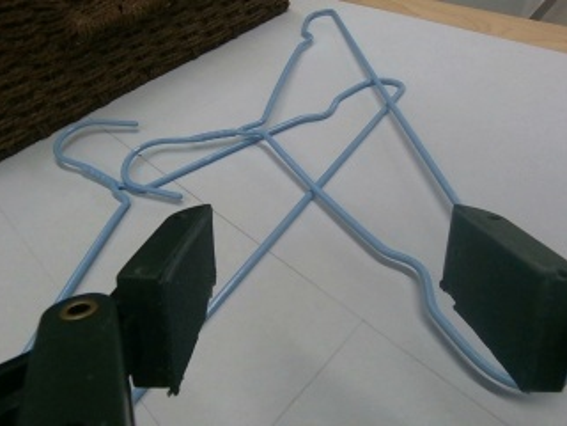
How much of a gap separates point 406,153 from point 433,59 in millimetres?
128

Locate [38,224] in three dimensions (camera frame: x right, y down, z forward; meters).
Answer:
(-0.157, 0.007, 0.250)

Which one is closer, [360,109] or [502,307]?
[502,307]

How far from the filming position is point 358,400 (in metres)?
0.158

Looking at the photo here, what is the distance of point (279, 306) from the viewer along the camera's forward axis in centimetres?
19.1

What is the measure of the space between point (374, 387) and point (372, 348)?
0.66 inches

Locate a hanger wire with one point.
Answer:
(403, 258)

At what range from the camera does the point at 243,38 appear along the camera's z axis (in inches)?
15.54

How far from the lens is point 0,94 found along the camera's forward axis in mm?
280

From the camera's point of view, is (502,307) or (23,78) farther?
(23,78)

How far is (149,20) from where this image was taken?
1.081 feet

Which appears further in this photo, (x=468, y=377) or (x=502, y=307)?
(x=468, y=377)

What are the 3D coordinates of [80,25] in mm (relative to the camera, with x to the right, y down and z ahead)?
(-151, -140, 290)

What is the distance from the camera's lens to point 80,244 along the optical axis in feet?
0.772

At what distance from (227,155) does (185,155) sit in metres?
0.032

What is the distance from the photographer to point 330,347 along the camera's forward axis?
175 millimetres

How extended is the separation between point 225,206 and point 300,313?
87 millimetres

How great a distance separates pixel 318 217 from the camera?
22.7cm
